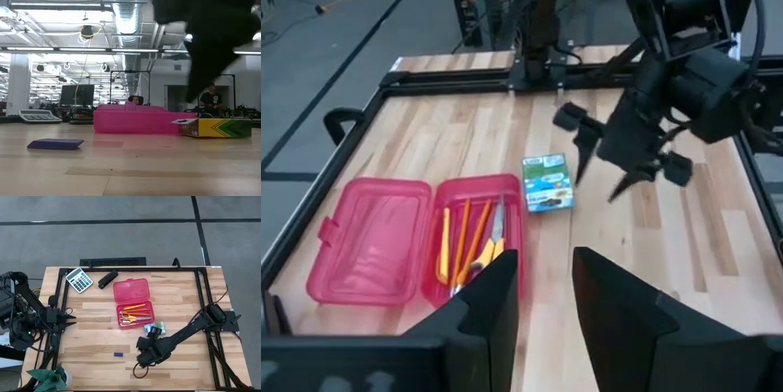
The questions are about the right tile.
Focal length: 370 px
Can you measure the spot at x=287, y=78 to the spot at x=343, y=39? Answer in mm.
~656mm
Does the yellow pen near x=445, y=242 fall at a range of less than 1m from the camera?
yes
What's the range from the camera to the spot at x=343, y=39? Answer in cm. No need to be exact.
About 323cm from the camera.
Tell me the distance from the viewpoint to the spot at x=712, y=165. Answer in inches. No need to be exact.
That's 24in.
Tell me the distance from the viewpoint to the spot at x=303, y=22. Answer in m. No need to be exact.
Its depth is about 3.65m.
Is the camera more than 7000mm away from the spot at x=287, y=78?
no
